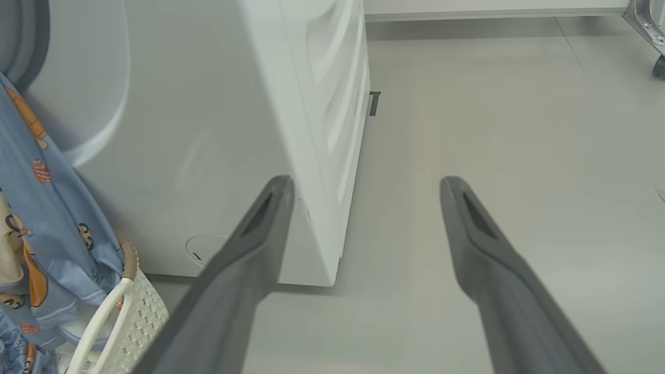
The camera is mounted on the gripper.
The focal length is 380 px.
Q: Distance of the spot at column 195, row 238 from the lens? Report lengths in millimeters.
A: 409 mm
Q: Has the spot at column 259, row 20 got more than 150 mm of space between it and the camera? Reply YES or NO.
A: YES
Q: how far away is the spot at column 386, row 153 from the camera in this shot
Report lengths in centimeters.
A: 63.7 cm
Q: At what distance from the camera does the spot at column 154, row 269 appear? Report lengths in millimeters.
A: 492 mm
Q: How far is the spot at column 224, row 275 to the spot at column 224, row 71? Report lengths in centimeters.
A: 19.4 cm
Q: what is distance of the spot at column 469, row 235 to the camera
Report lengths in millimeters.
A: 81 mm
